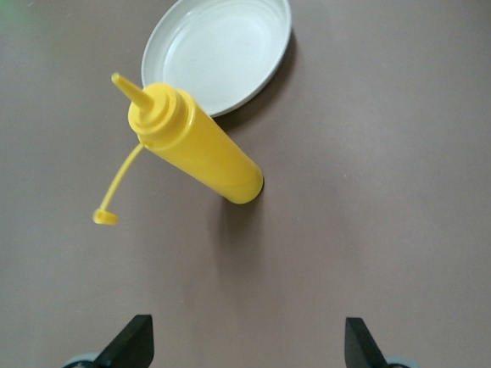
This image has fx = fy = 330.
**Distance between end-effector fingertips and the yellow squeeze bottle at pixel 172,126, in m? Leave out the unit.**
0.131

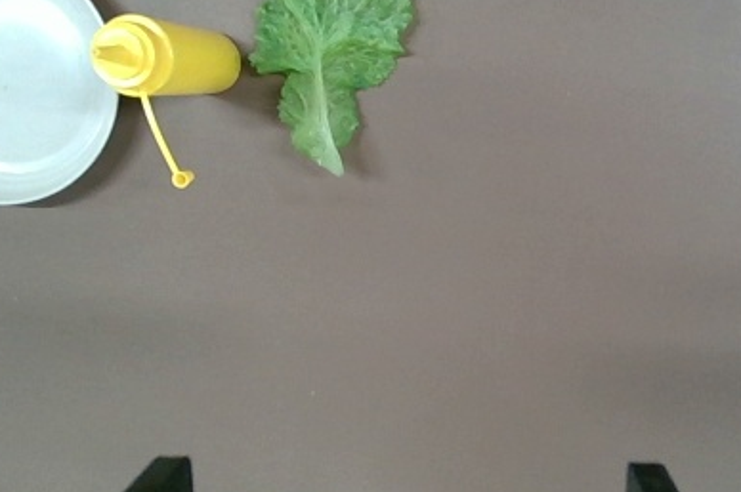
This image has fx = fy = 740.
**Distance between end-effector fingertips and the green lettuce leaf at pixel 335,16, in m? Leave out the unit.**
0.442

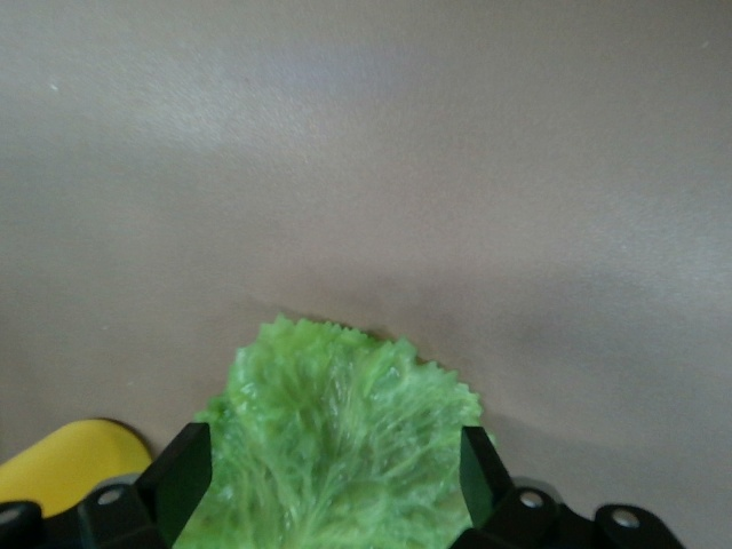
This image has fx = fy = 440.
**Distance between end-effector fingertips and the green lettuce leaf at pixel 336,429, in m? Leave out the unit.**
0.005

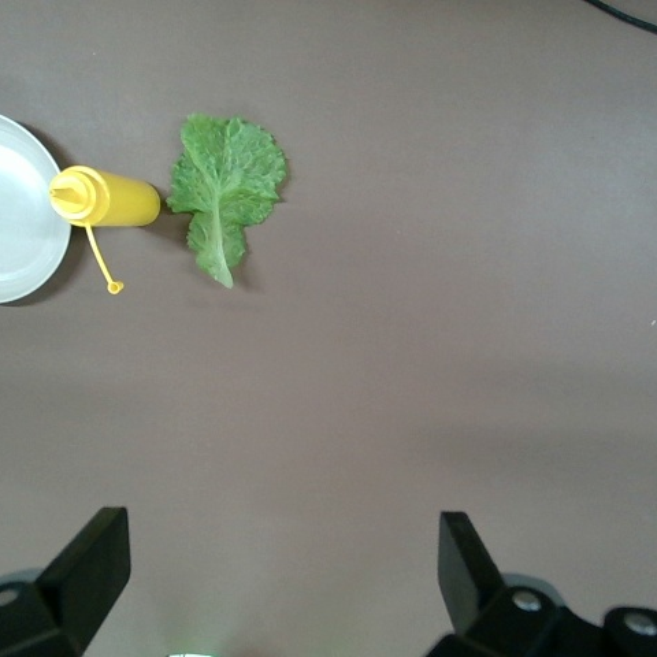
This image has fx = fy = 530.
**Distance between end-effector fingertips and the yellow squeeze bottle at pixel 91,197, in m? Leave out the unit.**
0.347

